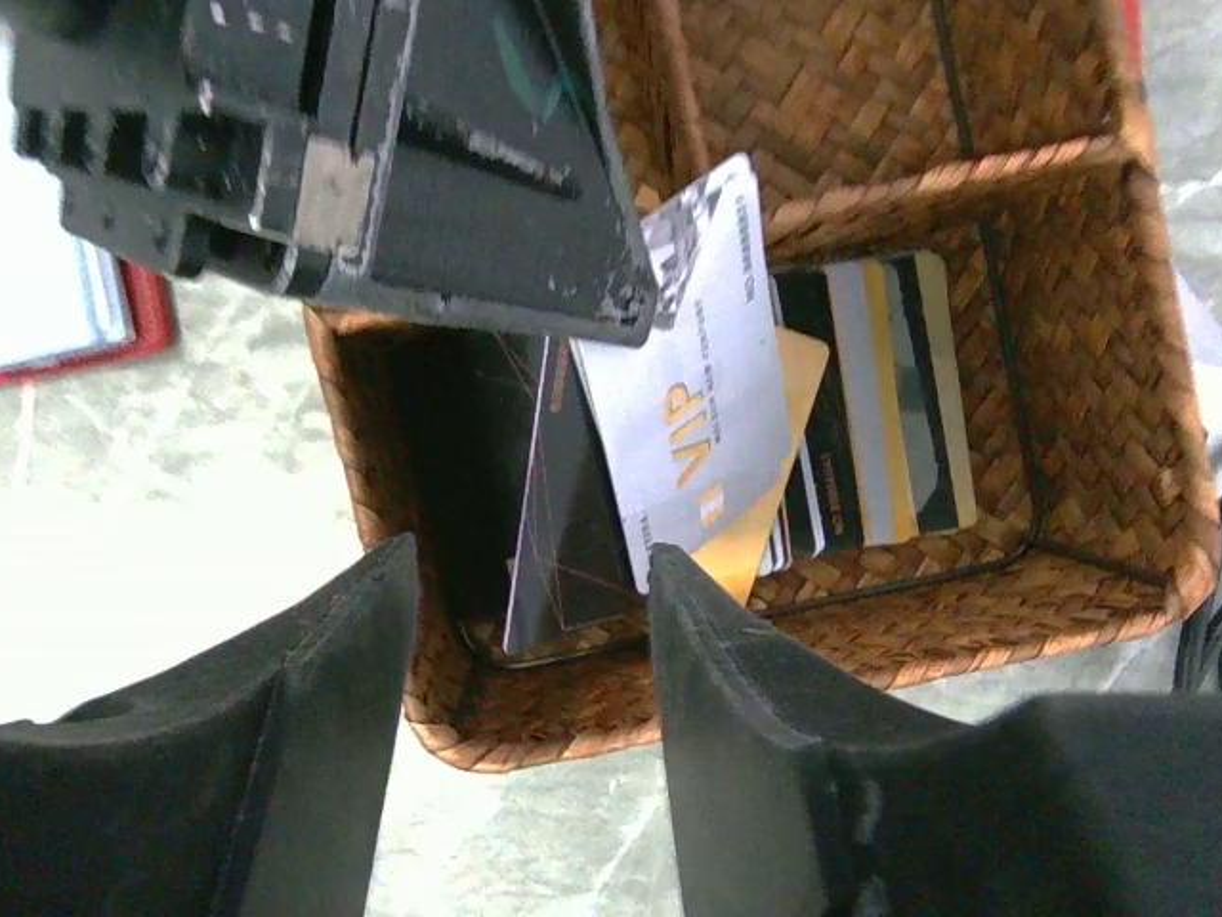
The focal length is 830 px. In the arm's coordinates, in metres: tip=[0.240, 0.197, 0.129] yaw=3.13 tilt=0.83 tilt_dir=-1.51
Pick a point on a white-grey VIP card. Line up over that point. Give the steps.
White-grey VIP card: at (701, 373)
Where the gripper would land: (540, 543)
Error right in the image ≈ 0.033 m
Error up in the image ≈ 0.035 m
Image right, in the arm's axes = (cos(yaw), sin(yaw)) = (cos(3.13), sin(3.13)) = (-1.000, 0.012)
Image up, in the arm's axes = (-sin(yaw), cos(yaw)) = (-0.012, -1.000)
Move = error right * image right + error up * image up = 0.033 * (-1.000, 0.012) + 0.035 * (-0.012, -1.000) = (-0.033, -0.035) m
New position = tip + move = (0.240, 0.197) + (-0.033, -0.035) = (0.207, 0.162) m
Distance to move = sqrt((-0.033)^2 + (-0.035)^2) = 0.048 m
Lined up already (within 0.02 m)? 0.048 >= 0.02, so no
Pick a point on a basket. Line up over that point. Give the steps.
Basket: at (1150, 516)
Where the gripper would land: (540, 543)
Error right in the image ≈ 0.146 m
Error up in the image ≈ 0.002 m
Image right, in the arm's axes = (cos(yaw), sin(yaw)) = (cos(3.13), sin(3.13)) = (-1.000, 0.012)
Image up, in the arm's axes = (-sin(yaw), cos(yaw)) = (-0.012, -1.000)
Move = error right * image right + error up * image up = 0.146 * (-1.000, 0.012) + 0.002 * (-0.012, -1.000) = (-0.146, 0.000) m
New position = tip + move = (0.240, 0.197) + (-0.146, 0.000) = (0.094, 0.197) m
Distance to move = sqrt((-0.146)^2 + 0.000^2) = 0.146 m
Lined up already (within 0.02 m)? 0.146 >= 0.02, so no
